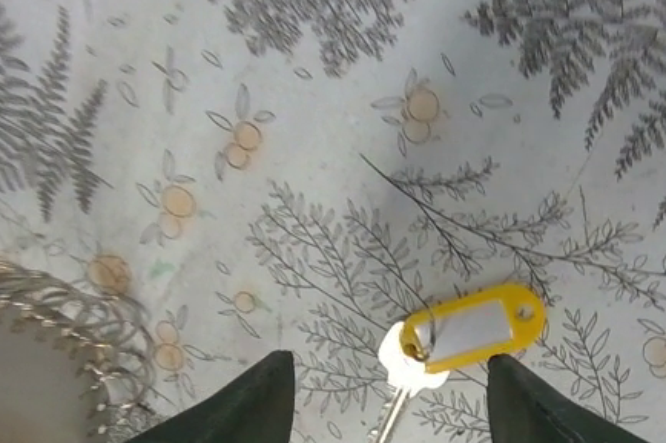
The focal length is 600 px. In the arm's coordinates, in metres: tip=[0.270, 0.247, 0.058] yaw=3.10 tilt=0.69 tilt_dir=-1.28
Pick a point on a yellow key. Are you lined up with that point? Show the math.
Yellow key: at (459, 333)
Spot straight below the gripper: (431, 318)
Gap right in the picture ≈ 0.009 m
Gap up in the picture ≈ -0.006 m
Picture right, in the arm's axes = (cos(yaw), sin(yaw)) = (cos(3.10), sin(3.10)) = (-0.999, 0.042)
Picture up, in the arm's axes = (-sin(yaw), cos(yaw)) = (-0.042, -0.999)
Move = gap right × picture right + gap up × picture up = 0.009 × (-0.999, 0.042) + (-0.006) × (-0.042, -0.999) = (-0.009, 0.006) m
Goal = tip + move = (0.270, 0.247) + (-0.009, 0.006) = (0.261, 0.253) m
Length of the move = √((-0.009)² + 0.006²) = 0.011 m
Lined up (within 0.02 m)? 0.011 < 0.02, so yes
